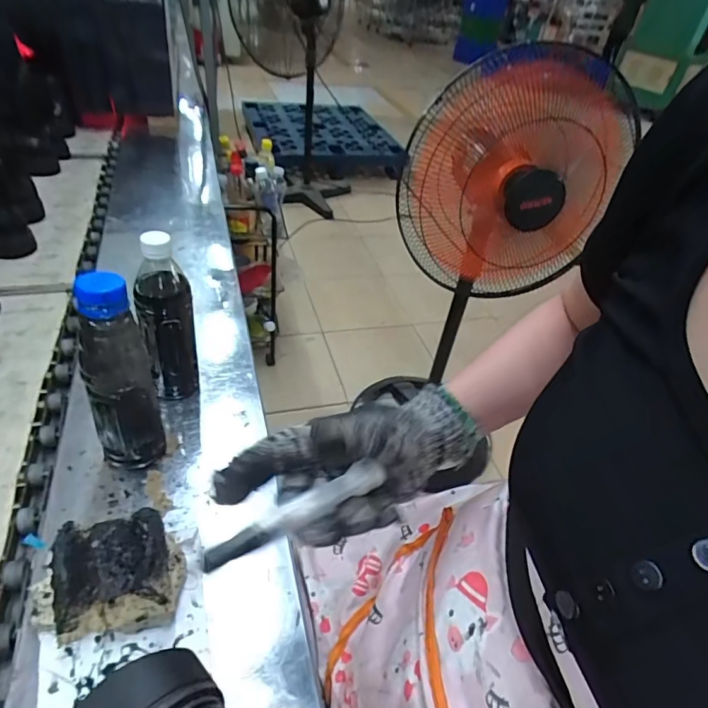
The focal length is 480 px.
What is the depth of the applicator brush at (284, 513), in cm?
29.0
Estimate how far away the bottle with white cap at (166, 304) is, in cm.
57.3
